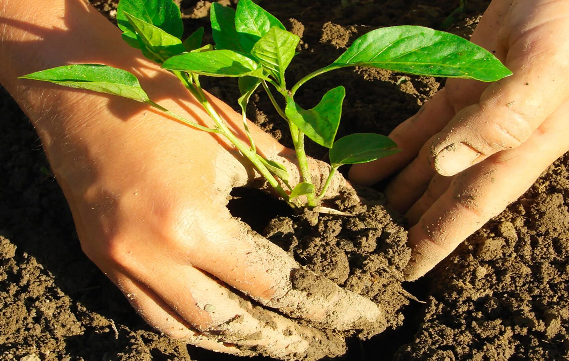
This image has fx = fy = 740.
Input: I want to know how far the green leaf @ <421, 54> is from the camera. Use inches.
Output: Close to 12.6 in.
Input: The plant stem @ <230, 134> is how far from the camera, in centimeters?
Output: Its depth is about 35.3 cm.
